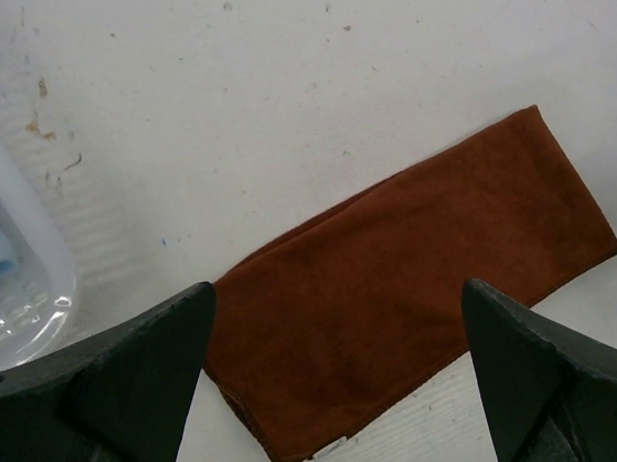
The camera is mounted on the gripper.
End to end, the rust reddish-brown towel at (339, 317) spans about 33.8 cm.
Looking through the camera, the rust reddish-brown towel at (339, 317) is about 32.0 cm away.
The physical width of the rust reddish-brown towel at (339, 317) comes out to 14.9 cm.
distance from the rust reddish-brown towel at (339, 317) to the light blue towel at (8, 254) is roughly 21.6 cm
